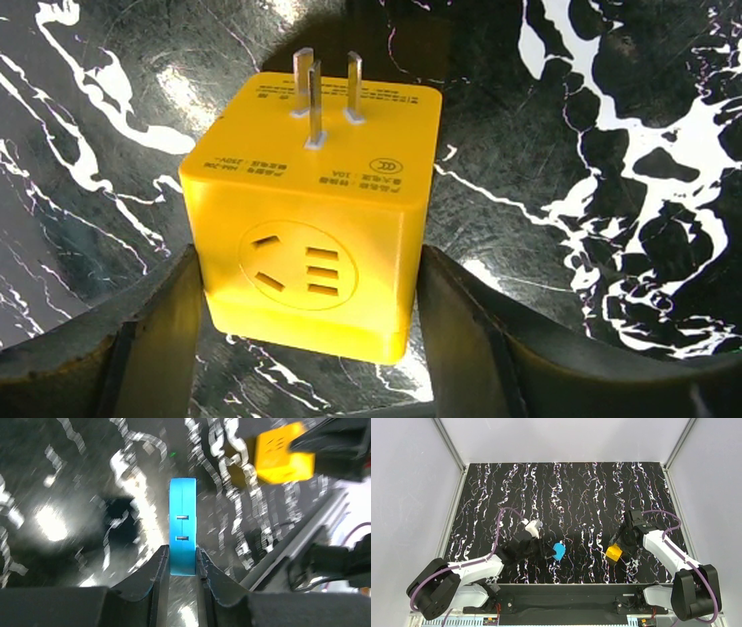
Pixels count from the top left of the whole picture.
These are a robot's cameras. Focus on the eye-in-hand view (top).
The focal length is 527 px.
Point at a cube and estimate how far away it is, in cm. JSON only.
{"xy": [313, 225], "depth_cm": 11.9}
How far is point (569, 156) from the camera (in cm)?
16.0
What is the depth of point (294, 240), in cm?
12.3
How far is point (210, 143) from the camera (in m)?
0.130
